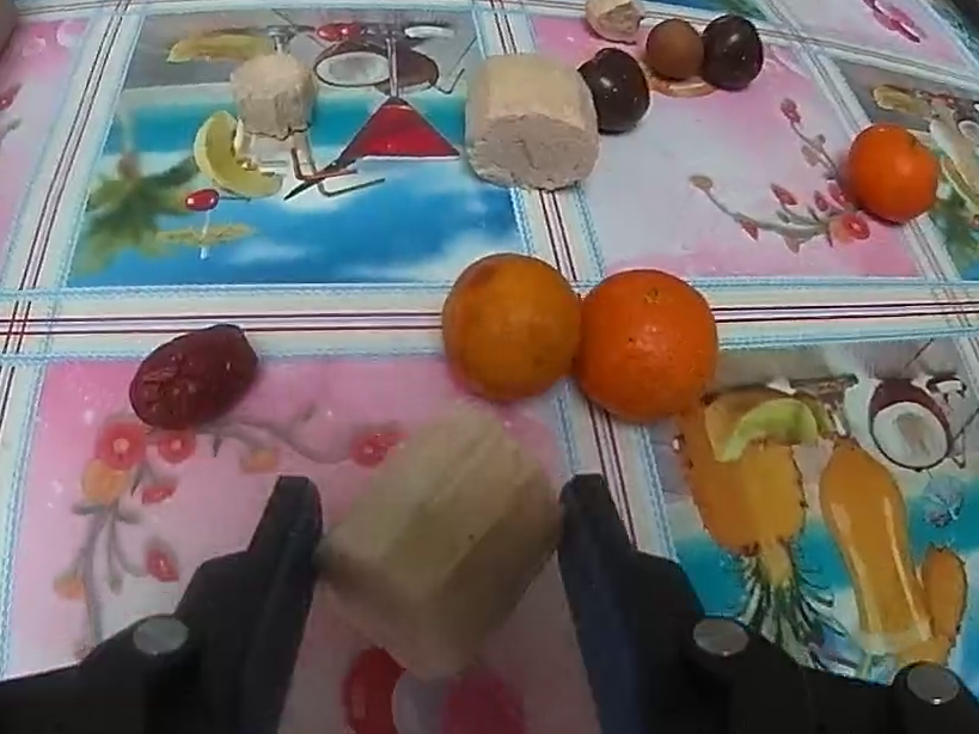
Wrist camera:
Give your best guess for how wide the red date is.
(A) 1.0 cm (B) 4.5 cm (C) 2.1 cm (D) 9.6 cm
(C)

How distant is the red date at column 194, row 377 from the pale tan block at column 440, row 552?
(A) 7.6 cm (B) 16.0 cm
(A)

